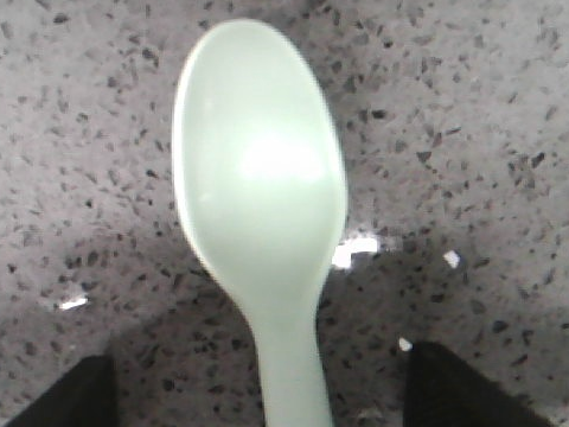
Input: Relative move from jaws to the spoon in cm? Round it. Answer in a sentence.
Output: The arm brings its fingertips to the spoon by translating the gripper 0 cm to the right, 4 cm up and 1 cm forward.
